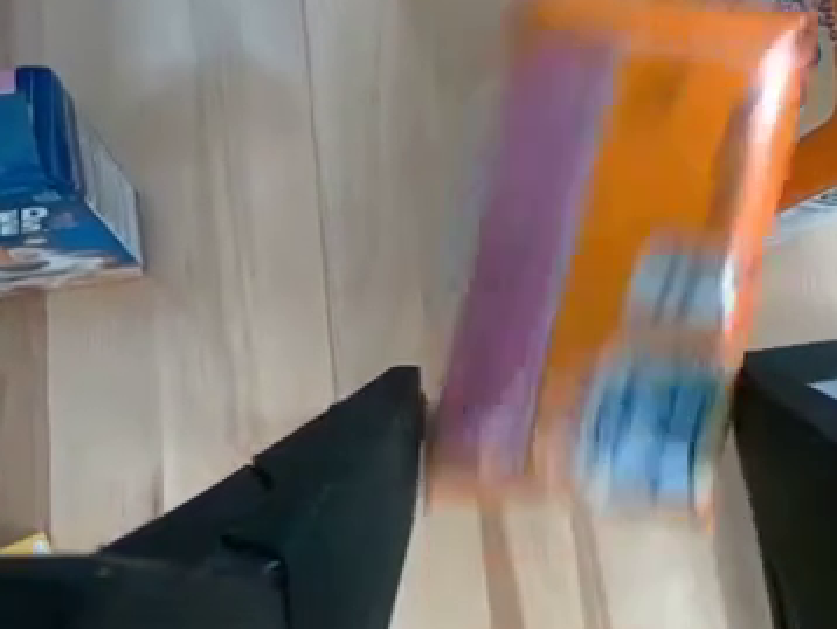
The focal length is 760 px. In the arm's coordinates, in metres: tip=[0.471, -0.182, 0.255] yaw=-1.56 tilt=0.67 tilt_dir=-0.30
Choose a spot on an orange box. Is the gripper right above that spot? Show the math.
Orange box: at (644, 148)
Spot straight below the gripper: (588, 395)
Error right in the picture ≈ -0.001 m
Error up in the picture ≈ 0.028 m
Picture right, in the arm's axes = (cos(yaw), sin(yaw)) = (cos(-1.56), sin(-1.56)) = (0.011, -1.000)
Picture up, in the arm's axes = (-sin(yaw), cos(yaw)) = (1.000, 0.011)
Move = error right × picture right + error up × picture up = -0.001 × (0.011, -1.000) + 0.028 × (1.000, 0.011) = (0.028, 0.001) m
Target = tip + move = (0.471, -0.182) + (0.028, 0.001) = (0.499, -0.181) m
Distance to move = √(0.028² + 0.001²) = 0.028 m
Lined up (within 0.02 m)? 0.028 ≥ 0.02, so no
